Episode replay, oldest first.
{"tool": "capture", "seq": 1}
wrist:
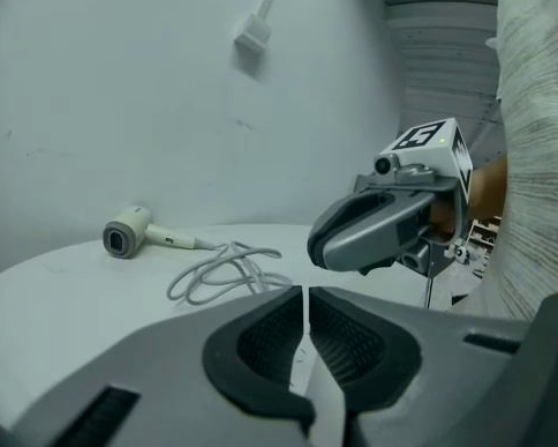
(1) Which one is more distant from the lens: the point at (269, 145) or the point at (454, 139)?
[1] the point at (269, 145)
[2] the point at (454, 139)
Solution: [1]
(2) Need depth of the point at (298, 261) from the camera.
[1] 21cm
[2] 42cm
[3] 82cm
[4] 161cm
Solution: [2]
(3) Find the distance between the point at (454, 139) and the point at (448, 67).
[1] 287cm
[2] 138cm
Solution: [1]
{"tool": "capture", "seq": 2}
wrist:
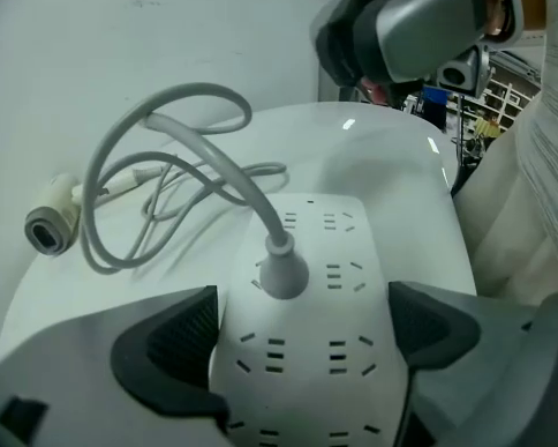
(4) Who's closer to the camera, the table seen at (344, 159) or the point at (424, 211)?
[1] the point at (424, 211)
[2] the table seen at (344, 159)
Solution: [1]
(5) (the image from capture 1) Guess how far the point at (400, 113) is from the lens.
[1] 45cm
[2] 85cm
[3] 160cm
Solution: [3]
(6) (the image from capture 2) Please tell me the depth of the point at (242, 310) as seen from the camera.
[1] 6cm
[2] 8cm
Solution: [2]
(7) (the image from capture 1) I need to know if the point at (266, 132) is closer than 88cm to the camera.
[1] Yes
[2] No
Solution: [1]
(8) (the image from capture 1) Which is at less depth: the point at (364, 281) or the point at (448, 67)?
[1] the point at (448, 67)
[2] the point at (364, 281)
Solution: [2]
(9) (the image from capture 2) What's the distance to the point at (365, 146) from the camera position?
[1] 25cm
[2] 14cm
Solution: [1]
